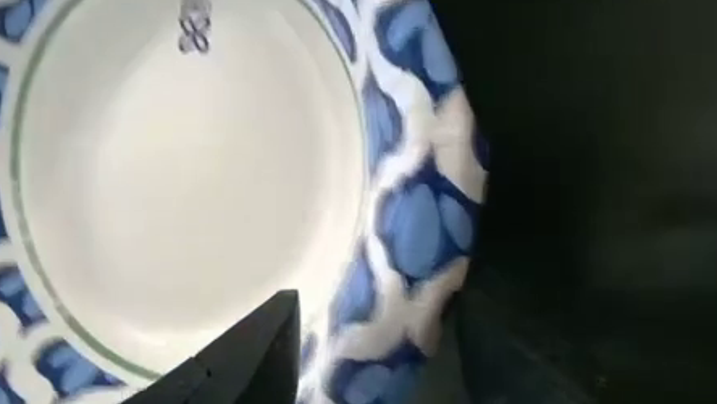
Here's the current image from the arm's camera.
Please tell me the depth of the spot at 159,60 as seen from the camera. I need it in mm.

approximately 154 mm

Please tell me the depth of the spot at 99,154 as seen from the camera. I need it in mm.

approximately 164 mm

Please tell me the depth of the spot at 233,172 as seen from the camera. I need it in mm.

approximately 151 mm

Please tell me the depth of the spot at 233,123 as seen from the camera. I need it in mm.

approximately 149 mm

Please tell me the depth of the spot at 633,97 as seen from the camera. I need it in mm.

approximately 131 mm

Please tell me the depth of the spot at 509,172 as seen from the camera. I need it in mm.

approximately 140 mm

